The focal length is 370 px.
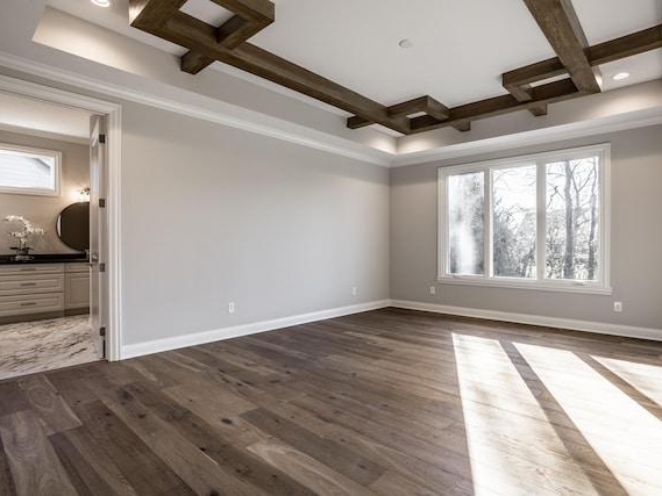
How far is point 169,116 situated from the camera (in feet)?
12.5

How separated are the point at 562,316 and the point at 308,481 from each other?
442 centimetres

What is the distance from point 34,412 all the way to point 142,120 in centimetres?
260

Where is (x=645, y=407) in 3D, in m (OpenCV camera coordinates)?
(2.09, 1.06, 2.47)

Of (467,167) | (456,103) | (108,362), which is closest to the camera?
(108,362)

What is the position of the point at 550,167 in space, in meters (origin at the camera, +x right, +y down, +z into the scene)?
(2.95, -1.08, 5.00)

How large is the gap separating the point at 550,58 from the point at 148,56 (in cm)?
369

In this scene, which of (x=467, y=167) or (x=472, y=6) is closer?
(x=472, y=6)

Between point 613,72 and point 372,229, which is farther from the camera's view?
point 372,229

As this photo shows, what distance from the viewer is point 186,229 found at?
3932mm

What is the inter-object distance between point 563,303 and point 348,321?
9.27 ft

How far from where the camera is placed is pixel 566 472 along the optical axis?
1763 mm

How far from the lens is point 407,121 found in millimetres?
5206

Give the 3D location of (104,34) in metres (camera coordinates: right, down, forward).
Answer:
(-1.83, -1.73, 3.00)

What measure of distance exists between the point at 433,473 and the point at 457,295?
14.1 feet

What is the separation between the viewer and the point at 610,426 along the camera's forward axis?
220 cm

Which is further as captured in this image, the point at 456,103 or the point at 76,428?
the point at 456,103

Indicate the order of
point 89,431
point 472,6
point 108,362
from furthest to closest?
point 108,362
point 472,6
point 89,431

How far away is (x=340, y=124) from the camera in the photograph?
5051 mm

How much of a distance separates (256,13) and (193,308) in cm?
284

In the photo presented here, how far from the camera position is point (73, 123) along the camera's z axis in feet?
17.7

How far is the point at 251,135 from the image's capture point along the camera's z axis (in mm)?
4541

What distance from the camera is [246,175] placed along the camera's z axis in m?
4.49
